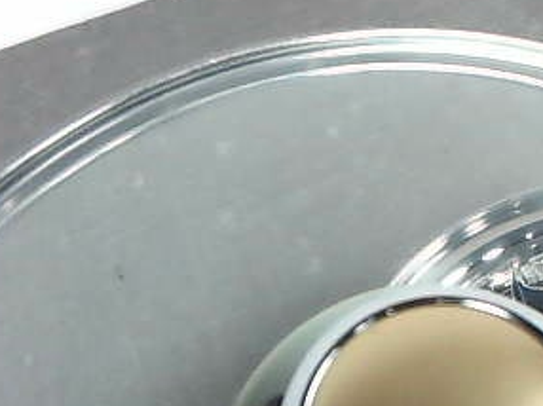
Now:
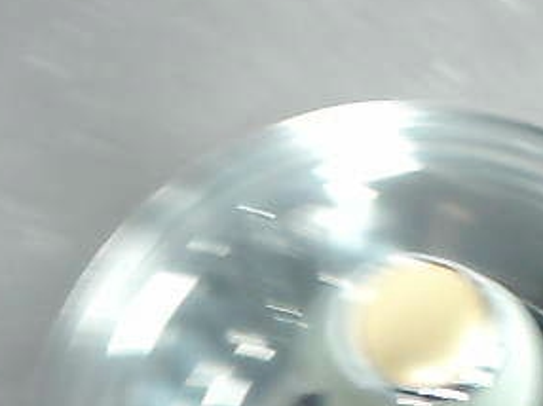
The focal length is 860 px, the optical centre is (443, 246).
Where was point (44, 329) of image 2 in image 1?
hidden
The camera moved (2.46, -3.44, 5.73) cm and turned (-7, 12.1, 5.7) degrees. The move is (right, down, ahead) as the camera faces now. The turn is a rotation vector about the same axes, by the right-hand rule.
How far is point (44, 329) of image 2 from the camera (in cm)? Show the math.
Same point in image 1: hidden, so can't triangulate
Depth ≈ 44.0 cm
